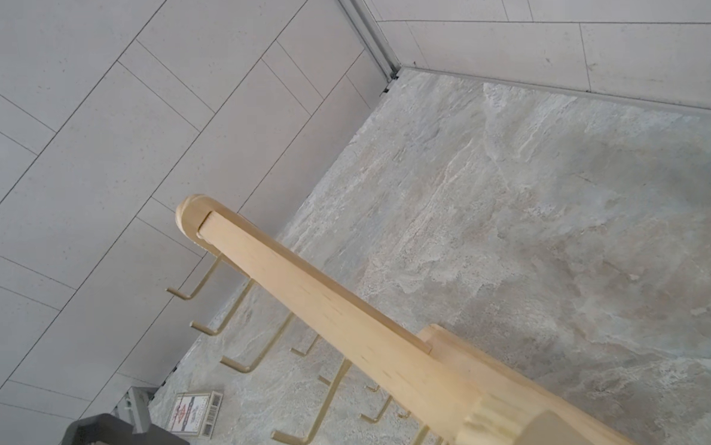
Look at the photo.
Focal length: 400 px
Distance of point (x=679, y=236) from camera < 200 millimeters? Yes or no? No.
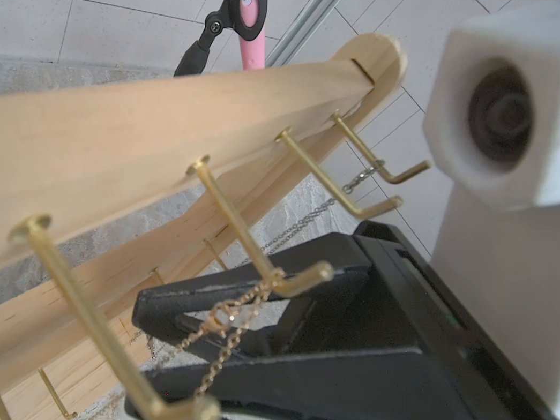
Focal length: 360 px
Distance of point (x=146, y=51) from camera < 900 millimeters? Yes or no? Yes.
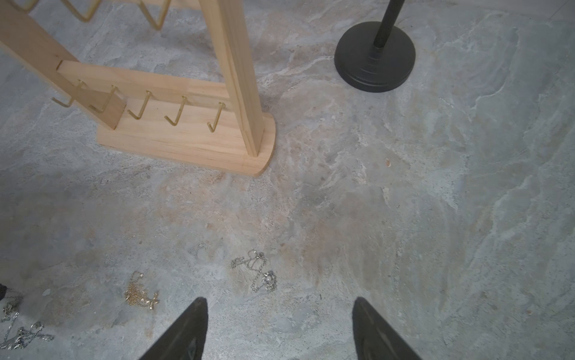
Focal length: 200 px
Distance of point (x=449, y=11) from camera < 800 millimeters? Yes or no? Yes.
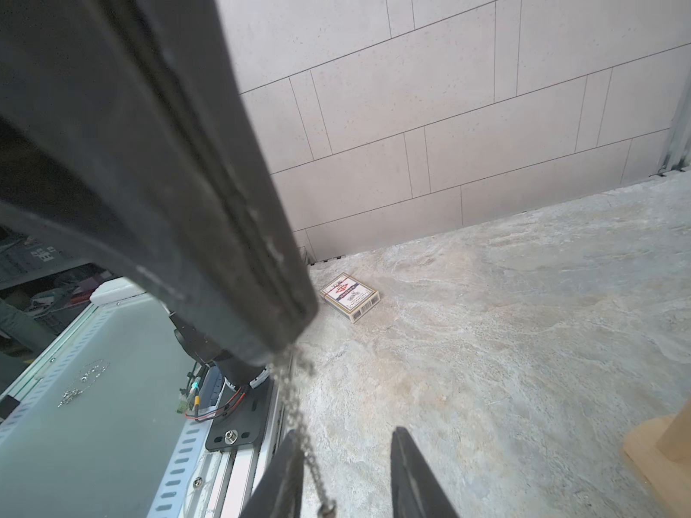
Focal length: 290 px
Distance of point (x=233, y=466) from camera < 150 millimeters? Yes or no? No.
